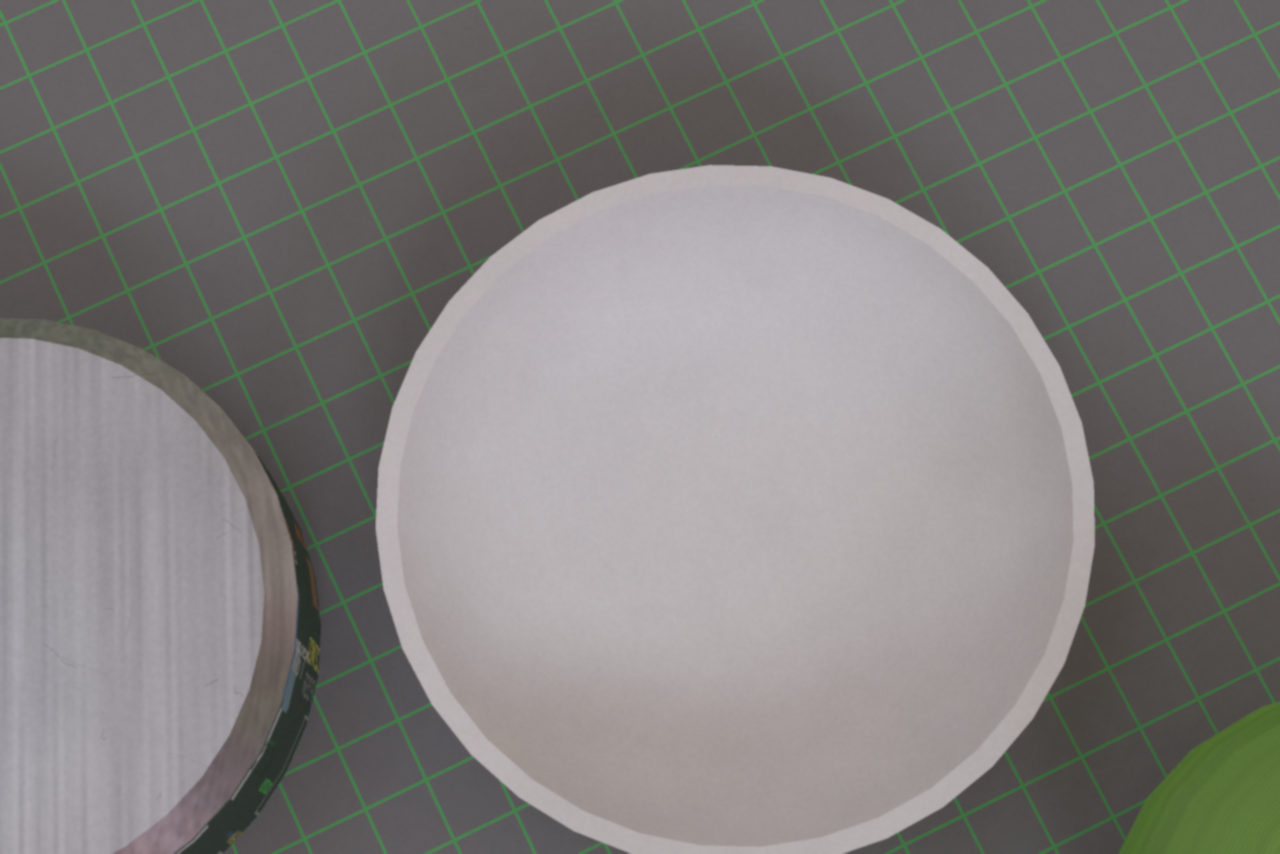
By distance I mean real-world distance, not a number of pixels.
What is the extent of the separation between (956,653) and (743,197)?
73 mm

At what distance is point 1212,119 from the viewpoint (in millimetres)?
406

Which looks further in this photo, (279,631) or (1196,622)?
(1196,622)

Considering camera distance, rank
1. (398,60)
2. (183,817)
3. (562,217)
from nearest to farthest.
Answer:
1. (183,817)
2. (562,217)
3. (398,60)

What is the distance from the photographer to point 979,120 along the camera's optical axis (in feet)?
1.331

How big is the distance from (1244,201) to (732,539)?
9.7 cm

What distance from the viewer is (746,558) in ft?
1.263

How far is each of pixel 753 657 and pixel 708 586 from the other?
0.013 m

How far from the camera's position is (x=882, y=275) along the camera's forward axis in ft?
1.255

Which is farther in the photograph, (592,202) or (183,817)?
(592,202)

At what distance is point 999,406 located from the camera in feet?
1.242

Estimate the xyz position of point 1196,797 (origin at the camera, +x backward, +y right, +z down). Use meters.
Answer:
(-0.333, 0.072, 0.048)

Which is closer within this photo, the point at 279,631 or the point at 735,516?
the point at 279,631

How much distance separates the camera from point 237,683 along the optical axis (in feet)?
1.147

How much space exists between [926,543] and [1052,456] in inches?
1.02

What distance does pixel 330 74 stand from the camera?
408 mm

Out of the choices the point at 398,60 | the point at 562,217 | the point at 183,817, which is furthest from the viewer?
the point at 398,60

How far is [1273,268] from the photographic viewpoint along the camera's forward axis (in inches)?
15.74

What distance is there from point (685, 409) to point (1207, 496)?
80 mm

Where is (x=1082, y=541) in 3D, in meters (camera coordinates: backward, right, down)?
(-0.362, 0.062, 0.016)

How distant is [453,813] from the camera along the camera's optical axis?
1.248 feet

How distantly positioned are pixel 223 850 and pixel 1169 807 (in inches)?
5.30

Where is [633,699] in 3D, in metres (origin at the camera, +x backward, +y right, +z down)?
(-0.380, -0.001, 0.040)
